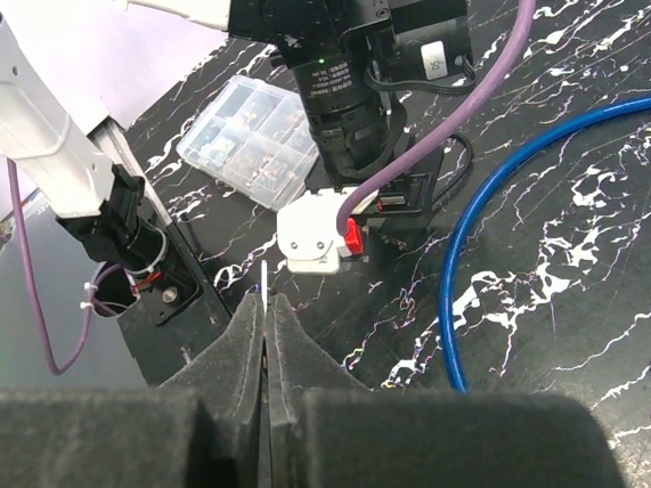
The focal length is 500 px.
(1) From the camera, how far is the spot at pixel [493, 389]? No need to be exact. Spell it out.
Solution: Sixteen inches
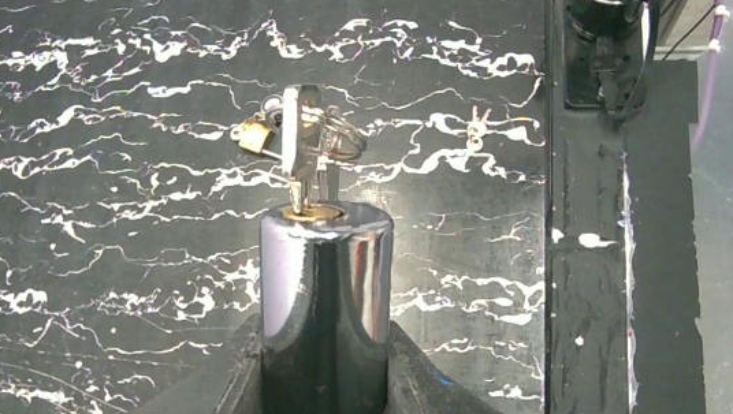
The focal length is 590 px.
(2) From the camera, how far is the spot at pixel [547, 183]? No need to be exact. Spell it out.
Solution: Twenty-two inches
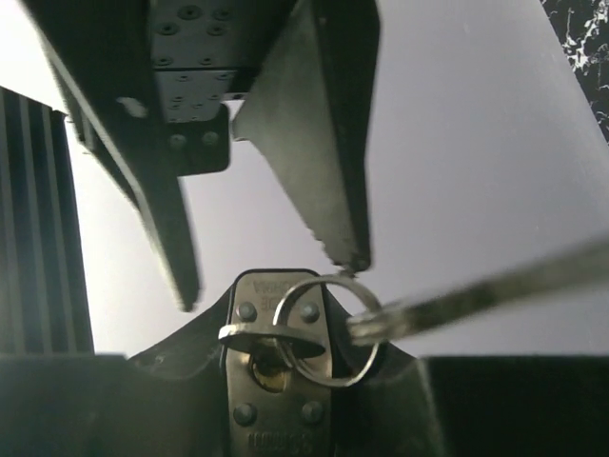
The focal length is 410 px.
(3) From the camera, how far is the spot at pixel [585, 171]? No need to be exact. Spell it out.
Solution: Twenty-five inches
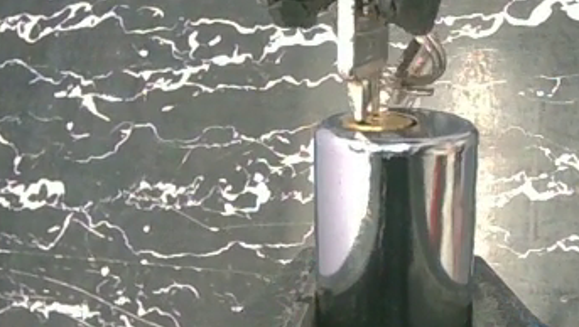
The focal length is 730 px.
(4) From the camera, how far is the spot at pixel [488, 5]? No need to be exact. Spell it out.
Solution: Twenty-two inches
